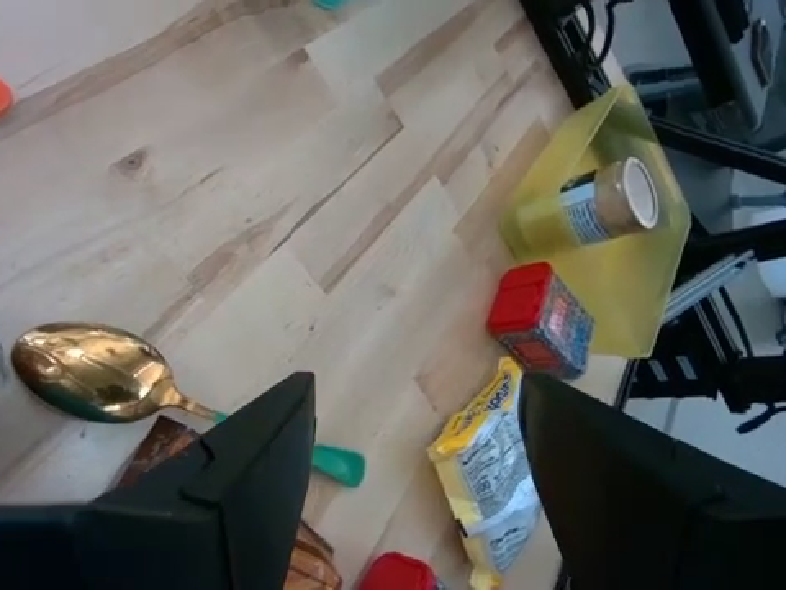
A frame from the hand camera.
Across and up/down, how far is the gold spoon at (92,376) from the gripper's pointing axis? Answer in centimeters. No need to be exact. 13 cm to the left; 5 cm down
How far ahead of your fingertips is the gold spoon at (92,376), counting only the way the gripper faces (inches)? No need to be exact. 4 in
